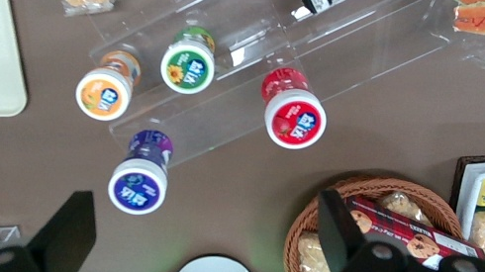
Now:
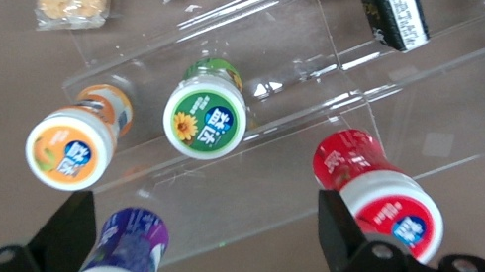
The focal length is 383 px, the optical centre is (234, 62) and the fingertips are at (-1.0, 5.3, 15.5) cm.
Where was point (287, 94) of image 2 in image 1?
[248, 47]
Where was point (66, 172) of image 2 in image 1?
[103, 109]
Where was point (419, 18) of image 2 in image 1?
out of view
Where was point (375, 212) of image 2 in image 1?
[286, 112]
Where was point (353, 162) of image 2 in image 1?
[280, 87]
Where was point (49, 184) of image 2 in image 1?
[94, 117]
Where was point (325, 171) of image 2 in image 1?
[266, 94]
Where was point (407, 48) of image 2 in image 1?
[317, 12]
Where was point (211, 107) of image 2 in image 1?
[190, 60]
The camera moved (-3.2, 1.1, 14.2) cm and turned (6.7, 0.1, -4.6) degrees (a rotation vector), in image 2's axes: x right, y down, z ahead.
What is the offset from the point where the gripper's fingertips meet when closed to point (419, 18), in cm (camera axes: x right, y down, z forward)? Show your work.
In image 1: out of view, so can't triangulate
Depth by eye ≈ 26.5 cm
Right of the camera = (x − centre x) × depth / focal length = (419 − 234) × 26.5 / 383 = 12.8 cm
Down from the camera = (y − centre y) × depth / focal length = (18 − 62) × 26.5 / 383 = -3.0 cm
Offset = (right, down, depth) − fingertips = (12.8, -3.0, 26.5) − (-1.0, 5.3, 15.5) = (13.8, -8.3, 11.0) cm
Between the fingers? no
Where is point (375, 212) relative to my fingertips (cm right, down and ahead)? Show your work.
In image 1: (286, 112)
Lens distortion: small
With the camera's turn undone = (286, 112) rotated by (-6.7, -0.1, 4.6) degrees = (280, 163)
Parallax in x = 280 − 375 = -95 px
Pixels from centre = 280 − 234 = 46 px
Depth = (focal length × move right − pixels from centre × move ahead) / parallax = (383 × (-3.2) − 46 × 14.2) / (-95) = (-1225.6 − 653.2) / (-95) = -1878.8 / (-95) = 19.8 cm
Right of the camera = (x − centre x) × depth / focal length = (375 − 234) × 19.8 / 383 = 7.3 cm
Down from the camera = (y − centre y) × depth / focal length = (212 − 62) × 19.8 / 383 = 7.8 cm
Offset = (right, down, depth) − fingertips = (7.3, 7.8, 19.8) − (-1.0, 5.3, 15.5) = (8.3, 2.5, 4.3) cm
Between the fingers? no
